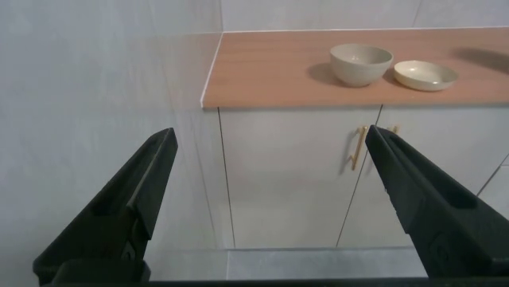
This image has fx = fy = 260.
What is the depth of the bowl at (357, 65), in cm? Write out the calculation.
Actual size: about 12.2 cm
Opposite edges: (331, 65), (389, 65)
Size in pixels = 389 - 331 = 58 px
Distance = focal length * actual size / size in pixels = 260 * 12.2 / 58 = 54.7 cm
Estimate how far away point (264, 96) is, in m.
0.571
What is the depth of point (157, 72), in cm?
32.3
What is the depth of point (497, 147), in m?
0.702
